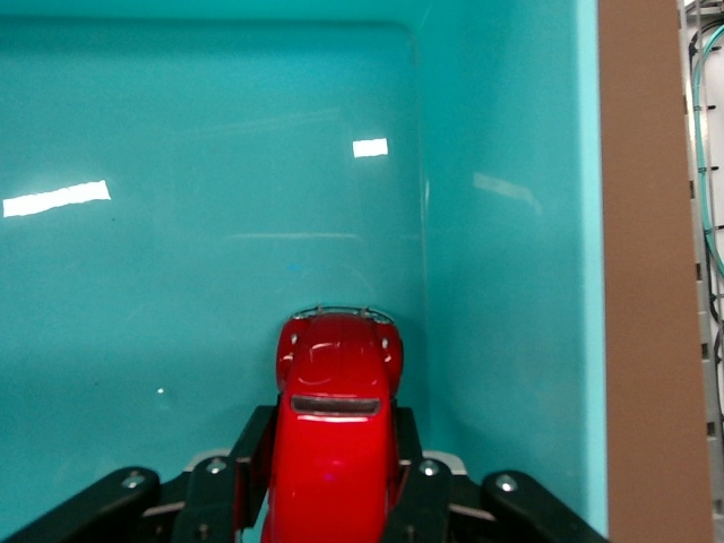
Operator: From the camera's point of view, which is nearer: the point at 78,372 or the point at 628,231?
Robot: The nearer to the camera, of the point at 78,372 and the point at 628,231, is the point at 78,372.
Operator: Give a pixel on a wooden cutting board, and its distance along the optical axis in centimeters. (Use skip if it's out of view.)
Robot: skip
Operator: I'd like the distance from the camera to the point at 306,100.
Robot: Measured from the camera, the point at 306,100 is 17.9 cm away.
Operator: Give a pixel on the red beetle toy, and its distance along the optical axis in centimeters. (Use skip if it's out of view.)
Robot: 336,436, 12.2 cm
